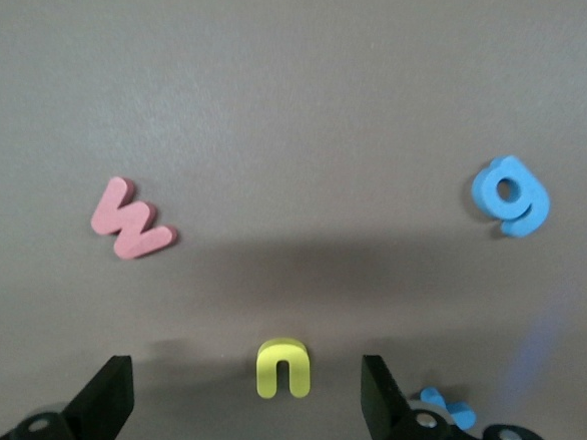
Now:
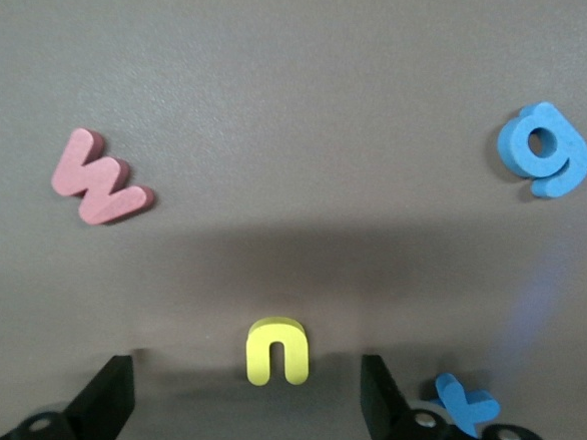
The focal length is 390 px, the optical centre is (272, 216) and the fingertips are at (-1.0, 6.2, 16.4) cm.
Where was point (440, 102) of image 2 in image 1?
[423, 154]
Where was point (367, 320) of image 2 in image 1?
[361, 338]
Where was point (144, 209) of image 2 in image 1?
[169, 246]
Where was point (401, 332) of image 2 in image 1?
[390, 350]
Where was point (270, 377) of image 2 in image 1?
[276, 391]
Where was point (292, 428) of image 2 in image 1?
[296, 436]
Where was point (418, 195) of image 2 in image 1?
[405, 233]
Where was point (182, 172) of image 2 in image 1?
[202, 214]
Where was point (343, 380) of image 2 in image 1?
[340, 392]
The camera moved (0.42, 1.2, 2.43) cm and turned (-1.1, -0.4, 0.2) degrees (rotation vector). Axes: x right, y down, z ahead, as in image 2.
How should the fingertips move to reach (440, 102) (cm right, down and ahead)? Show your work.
Same point in image 1: (423, 154)
Lens distortion: small
Without the rotation = (423, 154) rotated by (1.1, 0.4, -0.2) degrees = (426, 146)
Shift in y = 146 - 102 = 44 px
Pixels from centre = 146 - 216 = -70 px
Depth = (focal length * move down - pixels from centre * move ahead) / shift = (390 * 1.2 - (-70) * 2.43) / 44 = (468 - (-170.1)) / 44 = 638.1 / 44 = 14.5 cm
Right of the camera = (x - centre x) * depth / focal length = (440 - 272) * 14.5 / 390 = 6.2 cm
Down from the camera = (y - centre y) * depth / focal length = (102 - 216) * 14.5 / 390 = -4.2 cm
From the fingertips = (right, down, depth) - fingertips = (6.2, -4.2, 14.5) - (-1.0, 6.2, 16.4) = (7.2, -10.4, -1.9) cm
Is that point where the fingertips would close? no
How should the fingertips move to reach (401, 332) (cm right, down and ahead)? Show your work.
Same point in image 1: (390, 350)
Lens distortion: small
Without the rotation = (390, 350) rotated by (1.1, 0.4, -0.2) degrees = (393, 342)
Shift in y = 342 - 332 = 10 px
Pixels from centre = 342 - 216 = 126 px
Depth = (focal length * move down - pixels from centre * move ahead) / shift = (390 * 1.2 - 126 * 2.43) / 10 = (468 - 306.18) / 10 = 161.82 / 10 = 16.2 cm
Right of the camera = (x - centre x) * depth / focal length = (401 - 272) * 16.2 / 390 = 5.4 cm
Down from the camera = (y - centre y) * depth / focal length = (332 - 216) * 16.2 / 390 = 4.8 cm
From the fingertips = (right, down, depth) - fingertips = (5.4, 4.8, 16.2) - (-1.0, 6.2, 16.4) = (6.4, -1.4, -0.2) cm
Is that point where the fingertips would close? no
